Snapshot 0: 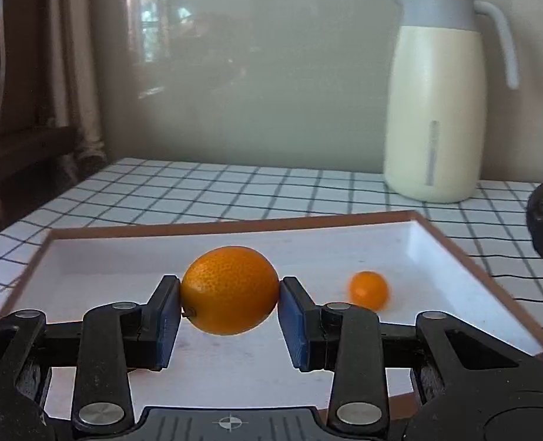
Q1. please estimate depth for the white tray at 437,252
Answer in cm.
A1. 36.5 cm.

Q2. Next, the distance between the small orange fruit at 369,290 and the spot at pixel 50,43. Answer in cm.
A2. 66.1 cm.

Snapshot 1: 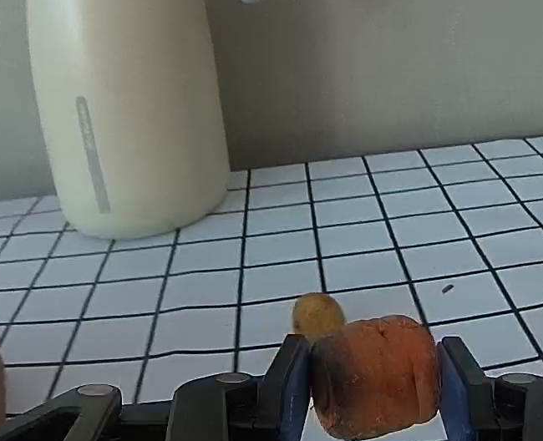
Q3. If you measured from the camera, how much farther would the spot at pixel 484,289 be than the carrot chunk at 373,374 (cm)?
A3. 19.7 cm.

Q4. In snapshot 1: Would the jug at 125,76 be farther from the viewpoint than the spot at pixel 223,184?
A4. No.

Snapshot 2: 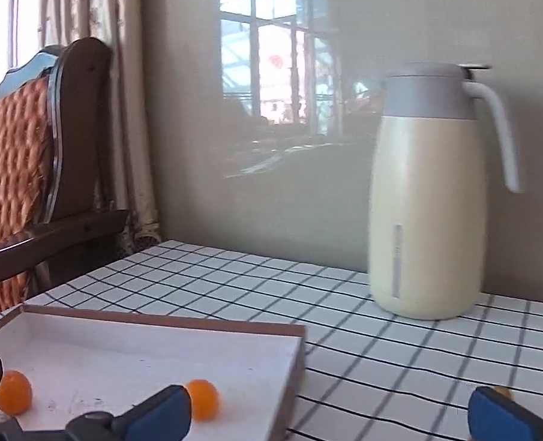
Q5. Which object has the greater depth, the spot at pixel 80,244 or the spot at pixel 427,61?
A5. The spot at pixel 80,244.

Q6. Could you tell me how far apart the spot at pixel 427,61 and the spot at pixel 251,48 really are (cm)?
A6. 29.5 cm.

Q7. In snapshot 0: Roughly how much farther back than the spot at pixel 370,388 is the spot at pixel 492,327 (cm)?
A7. 21.0 cm.

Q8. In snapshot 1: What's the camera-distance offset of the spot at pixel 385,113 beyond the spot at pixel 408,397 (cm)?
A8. 42.1 cm.

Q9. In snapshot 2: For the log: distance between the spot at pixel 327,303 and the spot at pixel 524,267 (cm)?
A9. 26.7 cm.

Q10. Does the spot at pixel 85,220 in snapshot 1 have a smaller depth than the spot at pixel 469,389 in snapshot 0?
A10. No.

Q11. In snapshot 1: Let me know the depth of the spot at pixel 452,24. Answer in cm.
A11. 51.6 cm.

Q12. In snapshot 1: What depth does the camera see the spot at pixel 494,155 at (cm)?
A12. 49.4 cm.

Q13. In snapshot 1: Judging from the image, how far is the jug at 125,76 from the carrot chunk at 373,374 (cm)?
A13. 31.6 cm.

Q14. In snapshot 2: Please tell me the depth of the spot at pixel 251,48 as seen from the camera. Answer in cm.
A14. 70.5 cm.

